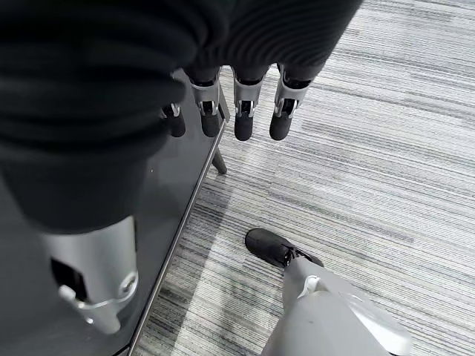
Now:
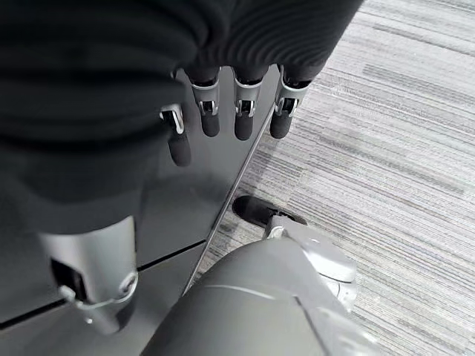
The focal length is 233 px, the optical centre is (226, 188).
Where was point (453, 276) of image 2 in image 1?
[418, 332]
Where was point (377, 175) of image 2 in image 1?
[327, 228]
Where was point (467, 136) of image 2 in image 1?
[407, 182]
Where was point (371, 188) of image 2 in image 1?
[323, 241]
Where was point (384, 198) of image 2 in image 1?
[336, 252]
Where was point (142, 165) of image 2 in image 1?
on the gripper
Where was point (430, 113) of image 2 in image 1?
[369, 163]
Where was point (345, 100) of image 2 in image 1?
[288, 155]
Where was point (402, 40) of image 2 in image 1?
[335, 95]
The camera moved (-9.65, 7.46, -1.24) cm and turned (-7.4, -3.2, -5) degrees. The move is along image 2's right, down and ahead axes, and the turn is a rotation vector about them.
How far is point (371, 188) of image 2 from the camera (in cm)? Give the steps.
Same point in image 1: (323, 241)
Lens distortion: small
Without the rotation = (323, 241) rotated by (7.4, 3.2, 5) degrees = (332, 220)
Parallax in x = 332 − 371 = -39 px
Pixels from centre = 332 − 226 = 106 px
Depth = (focal length × move right − pixels from centre × move ahead) / parallax = (233 × (-9.65) − 106 × (-1.24)) / (-39) = (-2248.45 − (-131.44)) / (-39) = -2117.01 / (-39) = 54.3 cm
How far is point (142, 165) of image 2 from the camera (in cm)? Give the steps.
Same point in image 1: it moves with the camera, so can't triangulate
Estimated depth ≈ 6.2 cm
